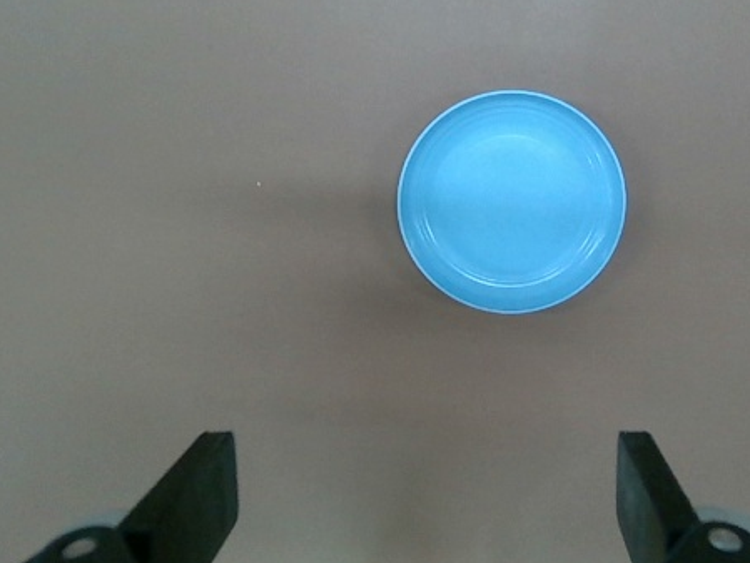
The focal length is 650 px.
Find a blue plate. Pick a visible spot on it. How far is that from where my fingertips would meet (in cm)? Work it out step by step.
Where the fingertips would meet: at (428, 445), depth ≈ 16.4 cm
Blue plate: at (510, 189), depth ≈ 57.3 cm
Ahead = object depth − fingertip depth = 57.3 − 16.4 = 40.9 cm
Right of the fingertips ≈ 4.6 cm
Down from the fingertips ≈ -7.2 cm
Distance = √(ahead² + right² + down²) = √(40.9² + 4.6² + (-7.2)²) = 41.8 cm
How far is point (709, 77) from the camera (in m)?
0.561
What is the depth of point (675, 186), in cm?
57.9
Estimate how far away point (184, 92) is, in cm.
56.2
